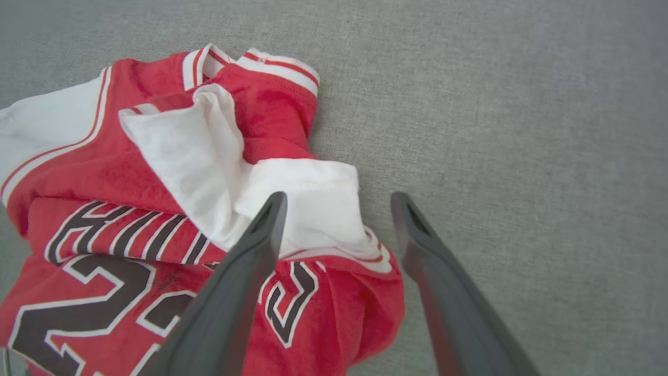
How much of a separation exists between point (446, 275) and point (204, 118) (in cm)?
11.8

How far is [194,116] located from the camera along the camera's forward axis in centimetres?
11.6

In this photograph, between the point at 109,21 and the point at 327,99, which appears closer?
the point at 327,99

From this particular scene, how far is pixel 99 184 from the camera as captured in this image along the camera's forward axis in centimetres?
14.4

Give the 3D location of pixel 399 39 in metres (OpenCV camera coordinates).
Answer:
(0.045, -0.102, 0.176)

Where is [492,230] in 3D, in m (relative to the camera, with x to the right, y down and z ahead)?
(0.090, 0.024, 0.146)

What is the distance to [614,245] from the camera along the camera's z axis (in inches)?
5.45

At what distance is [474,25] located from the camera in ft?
0.567

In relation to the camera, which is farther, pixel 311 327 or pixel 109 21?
pixel 109 21

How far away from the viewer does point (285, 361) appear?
0.133 metres

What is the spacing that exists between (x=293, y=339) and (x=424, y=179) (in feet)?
0.373

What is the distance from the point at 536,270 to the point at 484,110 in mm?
97

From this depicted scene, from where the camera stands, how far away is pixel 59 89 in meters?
0.207

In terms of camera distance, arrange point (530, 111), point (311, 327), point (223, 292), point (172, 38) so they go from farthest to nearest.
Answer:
point (172, 38) → point (530, 111) → point (311, 327) → point (223, 292)

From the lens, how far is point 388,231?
152mm

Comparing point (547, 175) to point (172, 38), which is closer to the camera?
point (547, 175)

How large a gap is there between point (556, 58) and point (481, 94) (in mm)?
59

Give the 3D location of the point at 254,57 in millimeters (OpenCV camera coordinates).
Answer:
(-48, -79, 155)

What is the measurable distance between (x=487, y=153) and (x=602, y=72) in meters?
0.099

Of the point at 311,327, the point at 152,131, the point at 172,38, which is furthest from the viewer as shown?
the point at 172,38

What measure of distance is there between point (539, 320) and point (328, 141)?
0.157m

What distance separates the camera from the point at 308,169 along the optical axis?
124 mm

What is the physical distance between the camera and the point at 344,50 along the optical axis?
0.178m
